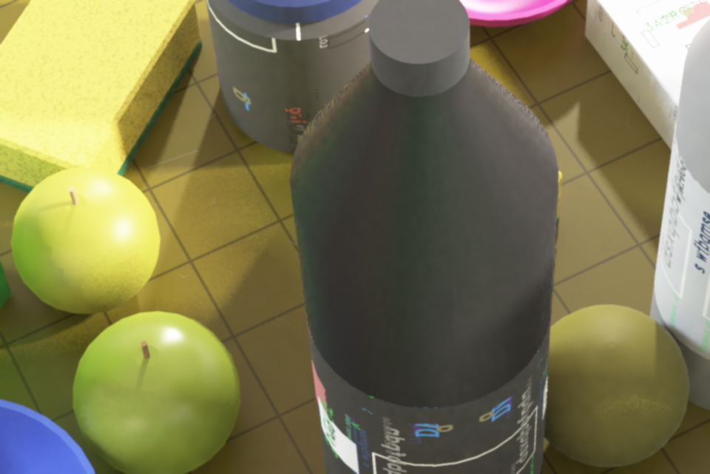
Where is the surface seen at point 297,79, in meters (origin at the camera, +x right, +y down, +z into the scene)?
(-0.025, -0.069, 0.936)

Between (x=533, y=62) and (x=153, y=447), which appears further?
(x=533, y=62)

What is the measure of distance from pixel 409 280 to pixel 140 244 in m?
0.266

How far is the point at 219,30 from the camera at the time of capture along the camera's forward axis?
3.078 feet

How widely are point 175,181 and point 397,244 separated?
0.334 meters

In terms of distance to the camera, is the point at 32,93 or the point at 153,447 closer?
the point at 153,447

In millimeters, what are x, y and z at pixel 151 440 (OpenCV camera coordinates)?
(-82, 82, 856)

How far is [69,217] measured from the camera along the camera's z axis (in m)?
0.905

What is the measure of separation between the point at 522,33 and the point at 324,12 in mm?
150

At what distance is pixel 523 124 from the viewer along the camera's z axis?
0.680 metres

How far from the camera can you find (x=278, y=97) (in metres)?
0.949

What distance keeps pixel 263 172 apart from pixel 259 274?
0.182ft

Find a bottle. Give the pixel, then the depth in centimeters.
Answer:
(427, 257), 66.7 centimeters

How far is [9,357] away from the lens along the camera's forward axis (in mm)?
937

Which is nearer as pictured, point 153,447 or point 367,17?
point 153,447

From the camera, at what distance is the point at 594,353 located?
33.42 inches

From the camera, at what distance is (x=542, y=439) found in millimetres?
829

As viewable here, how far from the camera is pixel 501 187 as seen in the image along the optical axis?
0.666 m
